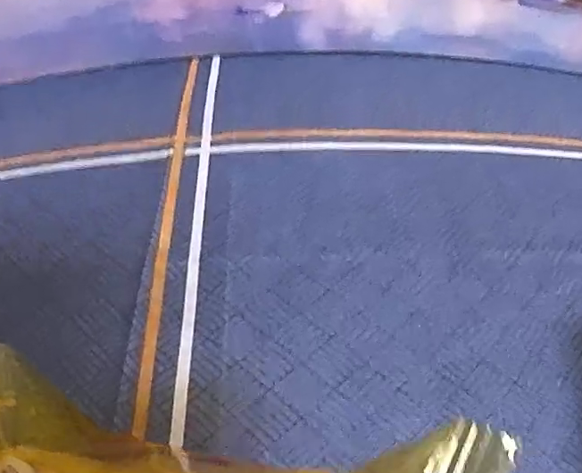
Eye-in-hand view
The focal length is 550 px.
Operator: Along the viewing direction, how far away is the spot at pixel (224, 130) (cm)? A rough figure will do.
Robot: 20 cm.
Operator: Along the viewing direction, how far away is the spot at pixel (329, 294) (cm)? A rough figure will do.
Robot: 15 cm.
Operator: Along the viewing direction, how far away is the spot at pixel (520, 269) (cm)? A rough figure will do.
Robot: 16 cm.
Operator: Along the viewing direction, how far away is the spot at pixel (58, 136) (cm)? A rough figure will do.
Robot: 21 cm.
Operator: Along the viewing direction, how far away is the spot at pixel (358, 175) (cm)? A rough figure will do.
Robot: 18 cm.
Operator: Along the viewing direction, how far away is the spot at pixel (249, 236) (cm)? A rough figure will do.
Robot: 16 cm.
